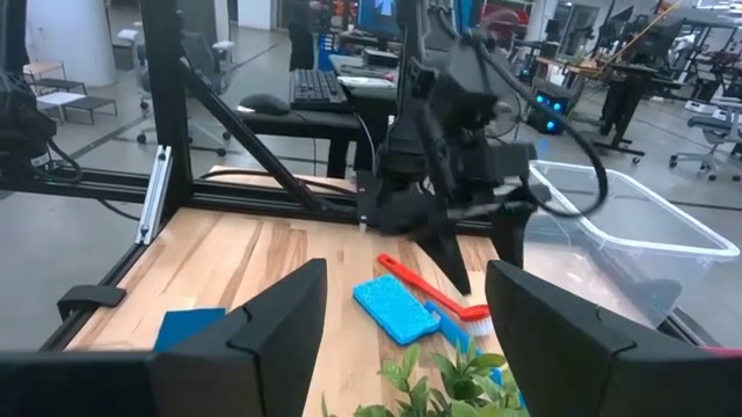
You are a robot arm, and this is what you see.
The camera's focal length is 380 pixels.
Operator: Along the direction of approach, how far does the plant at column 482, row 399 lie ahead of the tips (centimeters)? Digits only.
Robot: 9.6
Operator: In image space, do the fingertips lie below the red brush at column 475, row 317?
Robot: no
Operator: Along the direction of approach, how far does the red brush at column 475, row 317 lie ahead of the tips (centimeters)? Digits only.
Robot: 30.7
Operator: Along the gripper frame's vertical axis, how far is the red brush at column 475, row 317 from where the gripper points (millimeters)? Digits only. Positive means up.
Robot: -245
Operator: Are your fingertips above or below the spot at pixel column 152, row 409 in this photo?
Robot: above
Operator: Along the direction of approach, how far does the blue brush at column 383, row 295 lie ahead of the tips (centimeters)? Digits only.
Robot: 32.8
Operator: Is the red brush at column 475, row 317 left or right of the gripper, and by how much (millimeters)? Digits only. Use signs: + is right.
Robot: +123
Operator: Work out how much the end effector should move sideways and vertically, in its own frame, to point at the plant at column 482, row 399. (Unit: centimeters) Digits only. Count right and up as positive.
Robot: +6.5, -15.4
